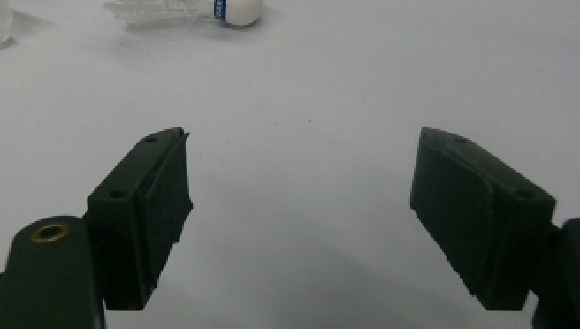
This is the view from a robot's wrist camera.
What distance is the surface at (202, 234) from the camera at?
About 13.6 cm
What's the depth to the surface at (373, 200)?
About 14.0 cm
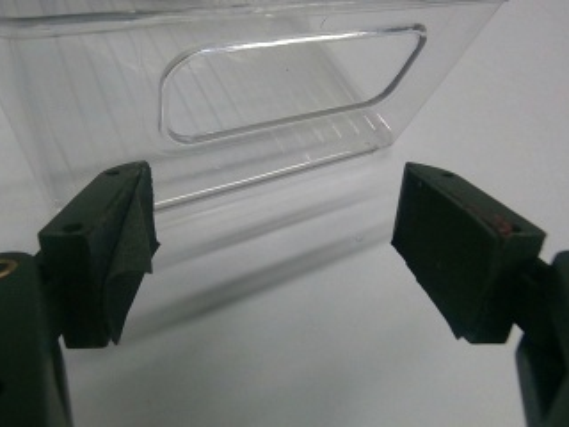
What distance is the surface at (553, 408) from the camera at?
About 6.3 cm
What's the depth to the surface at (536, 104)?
About 25.4 cm
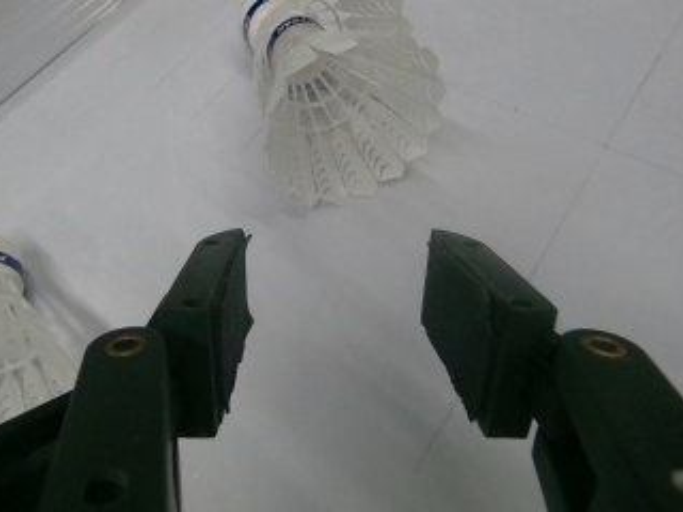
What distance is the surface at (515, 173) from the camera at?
About 17.9 cm
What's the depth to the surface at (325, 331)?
About 15.6 cm
